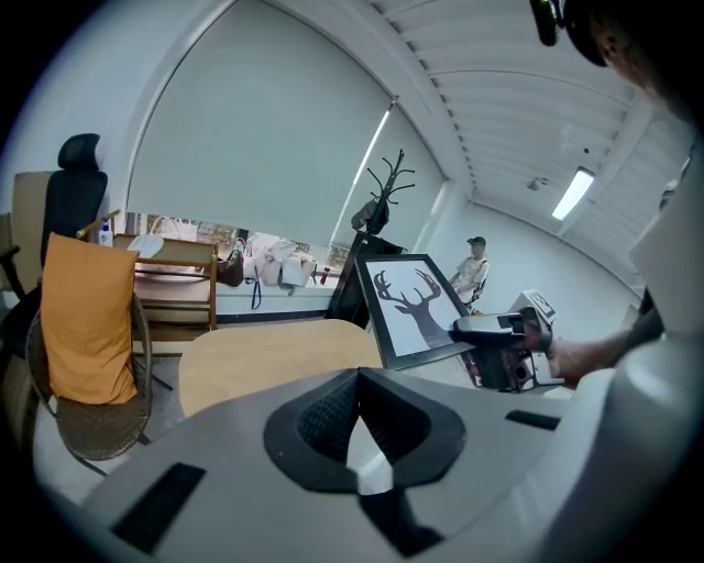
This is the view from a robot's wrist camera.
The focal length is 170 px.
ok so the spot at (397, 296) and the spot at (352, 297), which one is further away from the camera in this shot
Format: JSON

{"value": "spot at (352, 297)"}

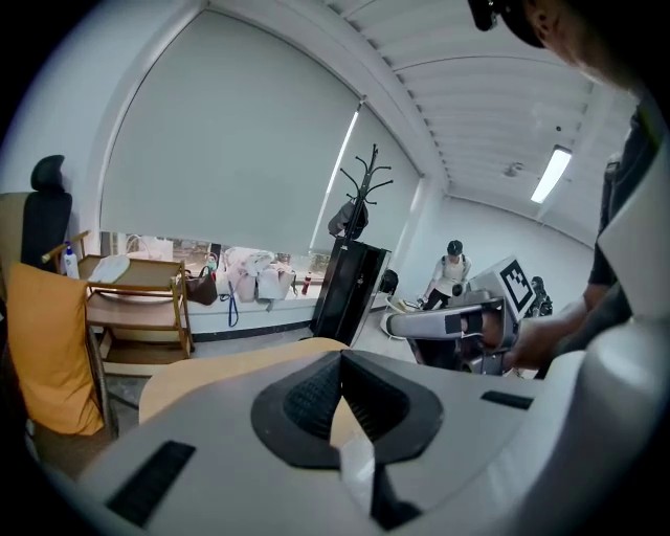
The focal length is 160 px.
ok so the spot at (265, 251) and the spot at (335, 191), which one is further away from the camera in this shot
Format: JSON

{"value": "spot at (335, 191)"}

